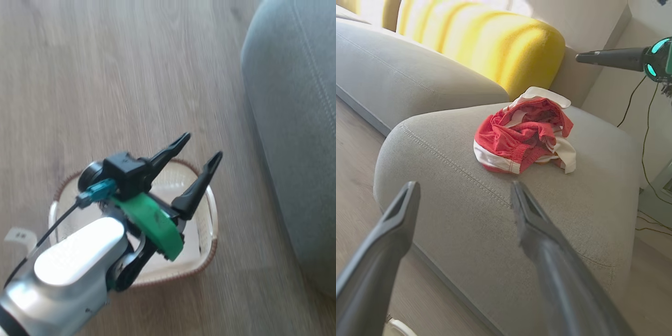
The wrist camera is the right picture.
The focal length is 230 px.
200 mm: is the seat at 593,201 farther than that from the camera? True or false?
true
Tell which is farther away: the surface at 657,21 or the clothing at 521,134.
the surface at 657,21
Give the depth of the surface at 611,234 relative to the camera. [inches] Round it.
roughly 16 in
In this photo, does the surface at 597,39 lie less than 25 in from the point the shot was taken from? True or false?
false
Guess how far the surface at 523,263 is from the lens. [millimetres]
roughly 365 mm
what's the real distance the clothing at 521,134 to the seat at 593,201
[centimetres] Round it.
roughly 18 cm
